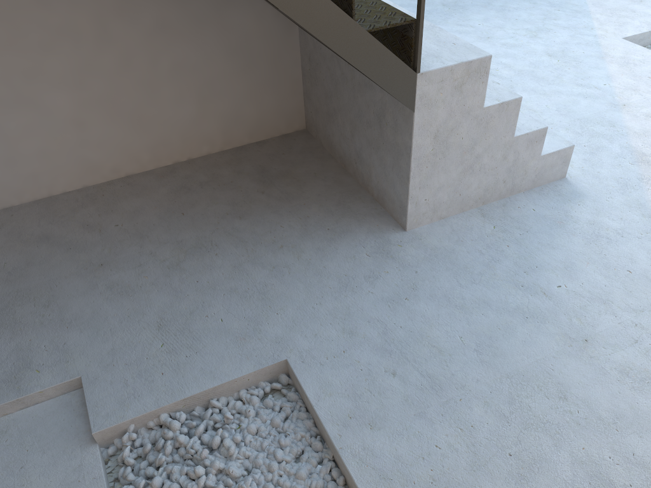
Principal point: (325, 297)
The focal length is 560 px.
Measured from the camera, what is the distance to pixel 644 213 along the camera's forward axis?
260cm

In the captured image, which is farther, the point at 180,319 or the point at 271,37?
the point at 271,37

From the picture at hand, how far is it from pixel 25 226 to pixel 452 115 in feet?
6.81

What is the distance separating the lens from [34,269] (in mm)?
2505

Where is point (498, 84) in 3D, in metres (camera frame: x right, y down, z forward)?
(0.76, -0.93, 2.47)

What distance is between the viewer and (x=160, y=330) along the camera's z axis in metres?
2.20

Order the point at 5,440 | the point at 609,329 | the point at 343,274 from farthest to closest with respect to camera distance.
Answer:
1. the point at 343,274
2. the point at 609,329
3. the point at 5,440

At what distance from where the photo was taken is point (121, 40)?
262cm

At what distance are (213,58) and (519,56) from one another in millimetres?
2291

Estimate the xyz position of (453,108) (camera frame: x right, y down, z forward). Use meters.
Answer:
(0.51, -0.76, 2.25)

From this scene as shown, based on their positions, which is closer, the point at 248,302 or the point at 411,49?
the point at 411,49

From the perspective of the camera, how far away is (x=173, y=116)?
295 centimetres

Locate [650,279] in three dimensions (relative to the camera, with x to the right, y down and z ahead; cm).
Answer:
(132, -7, 229)

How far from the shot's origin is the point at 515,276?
233 centimetres

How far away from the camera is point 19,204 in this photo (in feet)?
9.48

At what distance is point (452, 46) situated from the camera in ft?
7.39

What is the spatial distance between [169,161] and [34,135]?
0.67m

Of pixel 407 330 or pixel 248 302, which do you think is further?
pixel 248 302

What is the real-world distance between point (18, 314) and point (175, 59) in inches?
56.5

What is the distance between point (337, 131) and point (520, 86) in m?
1.47

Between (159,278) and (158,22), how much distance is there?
4.06 feet

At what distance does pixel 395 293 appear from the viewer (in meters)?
2.29

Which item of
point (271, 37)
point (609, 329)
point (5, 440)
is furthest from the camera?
point (271, 37)
